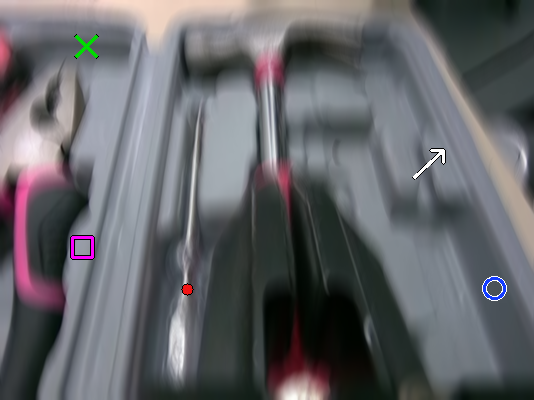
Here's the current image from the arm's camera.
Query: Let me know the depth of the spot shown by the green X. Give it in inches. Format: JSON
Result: {"estimate_in": 5.8}
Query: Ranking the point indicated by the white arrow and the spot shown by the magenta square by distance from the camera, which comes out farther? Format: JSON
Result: {"estimate": "point indicated by the white arrow"}
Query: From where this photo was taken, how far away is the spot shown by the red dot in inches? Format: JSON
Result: {"estimate_in": 3.7}
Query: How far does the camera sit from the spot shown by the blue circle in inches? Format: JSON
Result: {"estimate_in": 3.8}
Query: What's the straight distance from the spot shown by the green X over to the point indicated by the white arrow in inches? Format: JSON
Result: {"estimate_in": 6.2}
